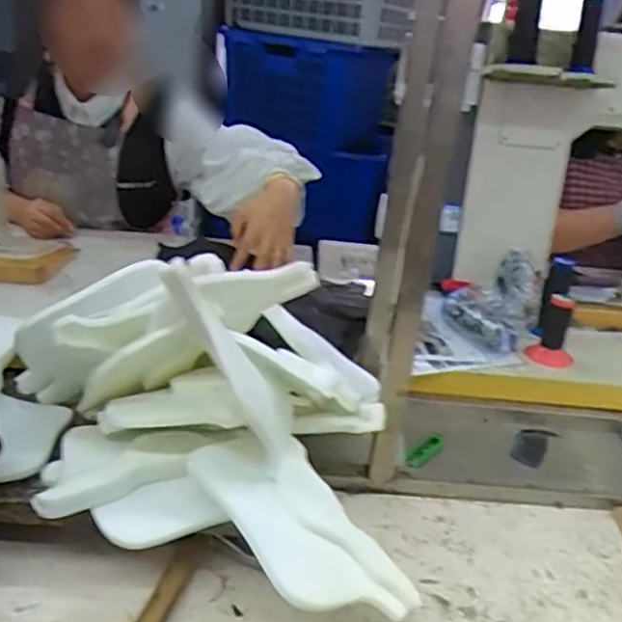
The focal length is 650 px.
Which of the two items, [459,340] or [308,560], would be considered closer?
[308,560]

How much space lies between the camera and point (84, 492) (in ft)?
1.760

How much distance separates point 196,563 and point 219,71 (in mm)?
2511

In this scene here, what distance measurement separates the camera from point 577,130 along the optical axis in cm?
102.6

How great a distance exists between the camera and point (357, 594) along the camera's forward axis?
20.41 inches

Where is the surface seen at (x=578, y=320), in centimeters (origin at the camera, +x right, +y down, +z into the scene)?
(43.0, 1.6, 105.2)

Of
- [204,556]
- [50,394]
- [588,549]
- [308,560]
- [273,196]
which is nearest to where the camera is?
[308,560]

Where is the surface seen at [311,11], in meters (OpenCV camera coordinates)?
(0.000, -1.068, 2.365)

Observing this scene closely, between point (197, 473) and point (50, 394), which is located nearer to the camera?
point (197, 473)

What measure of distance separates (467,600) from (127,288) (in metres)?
0.434

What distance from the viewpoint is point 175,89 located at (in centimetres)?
124.1

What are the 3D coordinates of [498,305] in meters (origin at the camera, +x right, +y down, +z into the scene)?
(0.271, -0.008, 0.946)

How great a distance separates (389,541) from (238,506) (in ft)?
0.575

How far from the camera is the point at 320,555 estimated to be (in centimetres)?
53.1

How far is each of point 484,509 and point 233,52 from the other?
7.130 feet

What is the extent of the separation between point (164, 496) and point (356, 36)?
222.7 centimetres

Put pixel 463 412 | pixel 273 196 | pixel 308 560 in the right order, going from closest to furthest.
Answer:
pixel 308 560, pixel 463 412, pixel 273 196

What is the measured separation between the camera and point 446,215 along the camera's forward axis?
1.045 meters

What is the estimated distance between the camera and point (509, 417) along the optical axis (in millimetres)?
877

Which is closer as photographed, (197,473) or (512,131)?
(197,473)

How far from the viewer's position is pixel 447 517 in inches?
26.83

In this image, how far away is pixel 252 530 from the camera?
1.794 feet

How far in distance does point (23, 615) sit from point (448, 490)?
0.435 m
